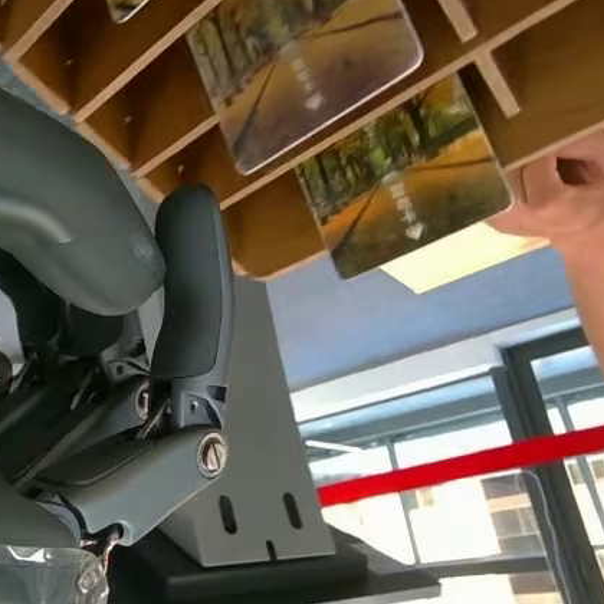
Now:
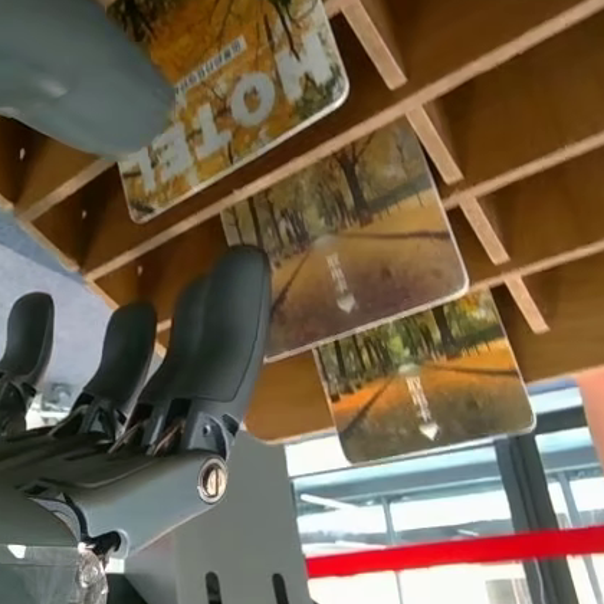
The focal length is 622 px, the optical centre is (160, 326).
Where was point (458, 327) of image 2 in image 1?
[434, 126]
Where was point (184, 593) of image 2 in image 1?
[200, 518]
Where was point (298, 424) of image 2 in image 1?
[290, 255]
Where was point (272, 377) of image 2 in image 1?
[263, 216]
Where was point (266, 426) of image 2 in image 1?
[258, 261]
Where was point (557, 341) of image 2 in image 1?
[529, 123]
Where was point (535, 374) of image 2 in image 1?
[511, 157]
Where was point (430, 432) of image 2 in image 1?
[416, 232]
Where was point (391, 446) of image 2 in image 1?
[380, 254]
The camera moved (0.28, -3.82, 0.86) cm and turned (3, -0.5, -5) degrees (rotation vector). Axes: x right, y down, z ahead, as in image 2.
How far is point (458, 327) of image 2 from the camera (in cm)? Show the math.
Match in image 1: (434, 126)
Lens distortion: small
Corrected for the turn = (434, 126) rotated by (-3, 0.5, 5) degrees = (451, 185)
Parallax in y = 185 - 327 = -142 px
Pixels from centre = 185 - 326 = -141 px
Depth = (focal length × move down - pixels from centre × move ahead) / parallax = (622 × (-3.82) - (-141) × 0.86) / (-142) = (-2376.04 - (-121.26)) / (-142) = -2254.78 / (-142) = 15.9 cm
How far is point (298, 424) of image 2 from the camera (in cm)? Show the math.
Match in image 1: (290, 255)
Lens distortion: small
Corrected for the turn = (290, 255) rotated by (-3, 0.5, 5) degrees = (299, 299)
Parallax in y = 299 - 424 = -125 px
Pixels from centre = 299 - 326 = -27 px
Depth = (focal length × move down - pixels from centre × move ahead) / parallax = (622 × (-3.82) - (-27) × 0.86) / (-125) = (-2376.04 - (-23.22)) / (-125) = -2352.82 / (-125) = 18.8 cm
